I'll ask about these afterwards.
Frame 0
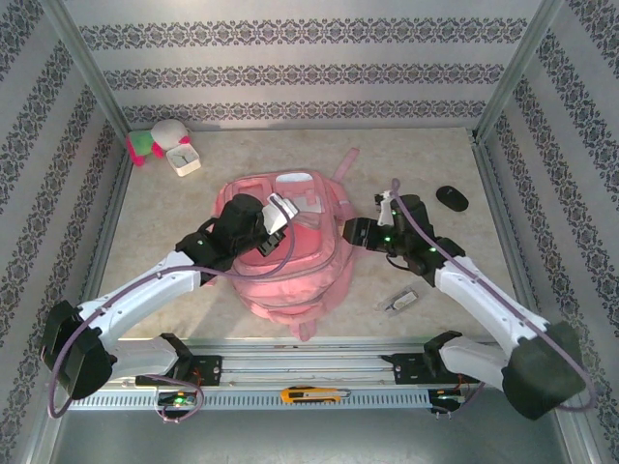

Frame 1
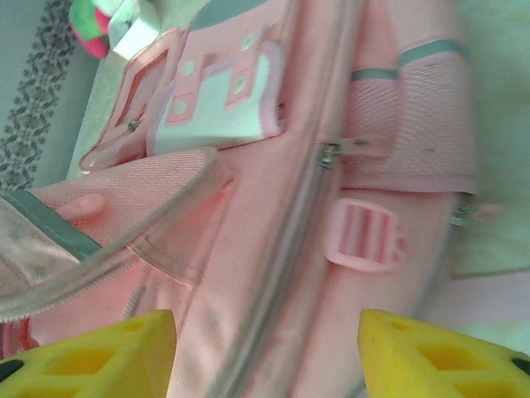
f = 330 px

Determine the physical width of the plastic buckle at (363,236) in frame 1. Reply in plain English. That'd be about 35 mm.
